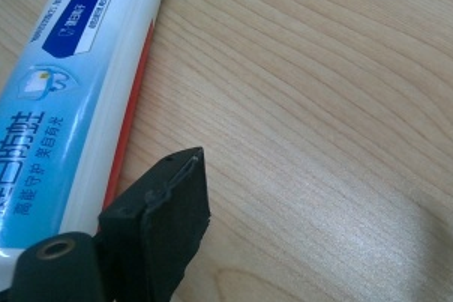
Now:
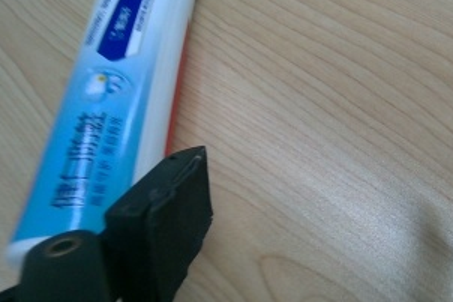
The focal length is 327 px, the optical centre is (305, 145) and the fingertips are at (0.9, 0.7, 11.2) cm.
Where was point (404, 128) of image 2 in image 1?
[374, 133]
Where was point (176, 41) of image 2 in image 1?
[135, 40]
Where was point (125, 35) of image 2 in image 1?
[76, 32]
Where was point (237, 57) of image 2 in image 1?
[203, 60]
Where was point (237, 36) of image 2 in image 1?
[204, 39]
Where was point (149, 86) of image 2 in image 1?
[100, 86]
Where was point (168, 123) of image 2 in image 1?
[121, 126]
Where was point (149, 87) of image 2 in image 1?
[100, 87]
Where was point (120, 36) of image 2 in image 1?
[71, 33]
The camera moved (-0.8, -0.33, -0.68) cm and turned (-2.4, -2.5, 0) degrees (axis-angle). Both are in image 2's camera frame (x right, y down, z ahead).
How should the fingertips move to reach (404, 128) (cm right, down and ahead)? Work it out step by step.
Match in image 1: (374, 133)
Lens distortion: small
With the camera's turn undone = (374, 133) rotated by (2.4, 2.5, 0) degrees = (389, 119)
Shift in x = 389 − 404 = -15 px
Pixels from centre = 389 − 305 = 84 px
Depth = (focal length × move right − pixels from centre × move ahead) ÷ shift = (327 × (-0.8) − 84 × (-0.68)) ÷ (-15) = (-261.6 − (-57.12)) ÷ (-15) = -204.48 ÷ (-15) = 13.6 cm
Right of the camera = (x − centre x) × depth ÷ focal length = (404 − 305) × 13.6 ÷ 327 = 4.1 cm
Down from the camera = (y − centre y) × depth ÷ focal length = (128 − 145) × 13.6 ÷ 327 = -0.7 cm
From the fingertips = (right, down, depth) − fingertips = (4.1, -0.7, 13.6) − (0.9, 0.7, 11.2) = (3.2, -1.4, 2.4) cm
Between the fingers? no
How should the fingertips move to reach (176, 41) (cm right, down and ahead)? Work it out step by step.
Match in image 1: (135, 40)
Lens distortion: small
With the camera's turn undone = (135, 40) rotated by (2.4, 2.5, 0) degrees = (150, 27)
Shift in x = 150 − 176 = -26 px
Pixels from centre = 150 − 305 = -155 px
Depth = (focal length × move right − pixels from centre × move ahead) ÷ shift = (327 × (-0.8) − (-155) × (-0.68)) ÷ (-26) = (-261.6 − 105.4) ÷ (-26) = -367 ÷ (-26) = 14.1 cm
Right of the camera = (x − centre x) × depth ÷ focal length = (176 − 305) × 14.1 ÷ 327 = -5.6 cm
Down from the camera = (y − centre y) × depth ÷ focal length = (41 − 145) × 14.1 ÷ 327 = -4.5 cm
From the fingertips = (right, down, depth) − fingertips = (-5.6, -4.5, 14.1) − (0.9, 0.7, 11.2) = (-6.5, -5.2, 2.9) cm
Between the fingers? no
